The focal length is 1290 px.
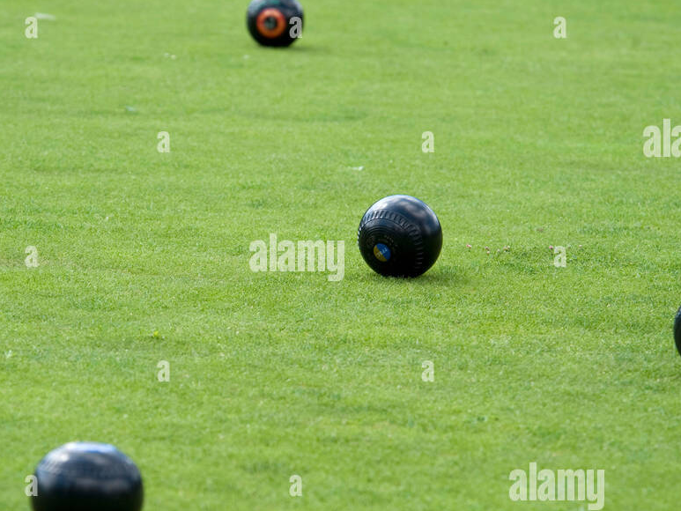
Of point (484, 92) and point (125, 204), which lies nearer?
point (125, 204)

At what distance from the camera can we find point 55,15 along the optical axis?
27124 mm

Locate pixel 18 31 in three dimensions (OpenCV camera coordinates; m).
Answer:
(-6.35, -4.41, 25.34)

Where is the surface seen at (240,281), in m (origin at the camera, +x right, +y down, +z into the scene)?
(-0.98, 0.26, 12.72)

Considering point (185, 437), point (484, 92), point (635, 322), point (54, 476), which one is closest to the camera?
point (54, 476)

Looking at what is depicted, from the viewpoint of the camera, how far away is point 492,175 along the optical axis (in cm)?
1709

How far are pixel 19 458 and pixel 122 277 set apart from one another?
407 cm

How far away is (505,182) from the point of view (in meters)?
16.8

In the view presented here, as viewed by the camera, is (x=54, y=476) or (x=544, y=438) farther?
(x=544, y=438)

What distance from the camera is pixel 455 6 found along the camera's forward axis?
29753mm

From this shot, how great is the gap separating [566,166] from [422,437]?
898cm

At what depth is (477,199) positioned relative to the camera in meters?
16.0

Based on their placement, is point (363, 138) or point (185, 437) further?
point (363, 138)

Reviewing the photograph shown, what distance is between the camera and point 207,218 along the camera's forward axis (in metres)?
14.8

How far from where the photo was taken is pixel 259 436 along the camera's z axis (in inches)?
368

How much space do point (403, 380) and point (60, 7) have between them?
65.0ft

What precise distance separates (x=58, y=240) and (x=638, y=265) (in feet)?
20.2

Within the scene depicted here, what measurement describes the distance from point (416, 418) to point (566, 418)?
46.1 inches

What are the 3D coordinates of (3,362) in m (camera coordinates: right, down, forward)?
(-2.76, 0.88, 10.46)

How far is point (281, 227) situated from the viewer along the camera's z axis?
47.2ft

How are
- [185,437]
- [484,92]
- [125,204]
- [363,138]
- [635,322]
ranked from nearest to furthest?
[185,437] < [635,322] < [125,204] < [363,138] < [484,92]

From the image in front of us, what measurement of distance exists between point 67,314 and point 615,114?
11.6 meters

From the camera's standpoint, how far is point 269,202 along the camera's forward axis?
1539cm
